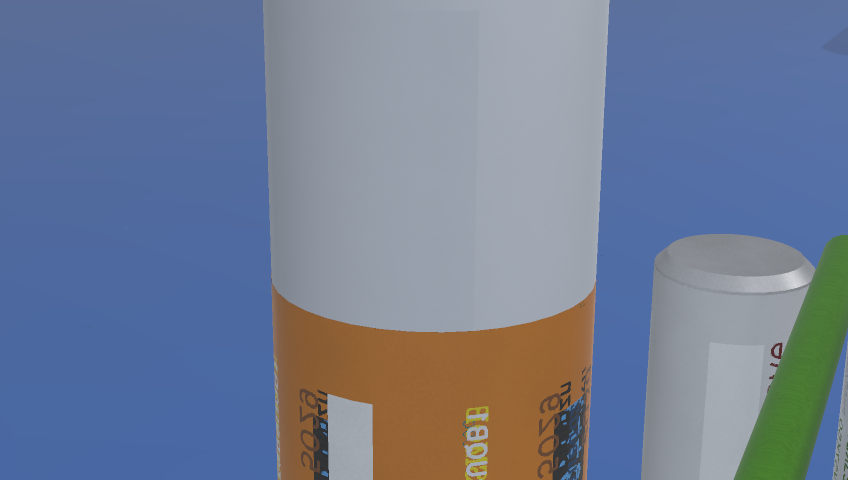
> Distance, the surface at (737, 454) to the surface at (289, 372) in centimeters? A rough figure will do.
approximately 17cm
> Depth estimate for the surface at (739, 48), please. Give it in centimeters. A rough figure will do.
approximately 162cm
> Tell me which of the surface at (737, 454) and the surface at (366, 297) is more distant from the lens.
the surface at (737, 454)
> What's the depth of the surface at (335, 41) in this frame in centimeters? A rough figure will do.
approximately 31cm
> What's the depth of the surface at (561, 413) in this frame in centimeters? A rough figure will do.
approximately 34cm
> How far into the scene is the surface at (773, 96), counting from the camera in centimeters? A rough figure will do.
approximately 135cm
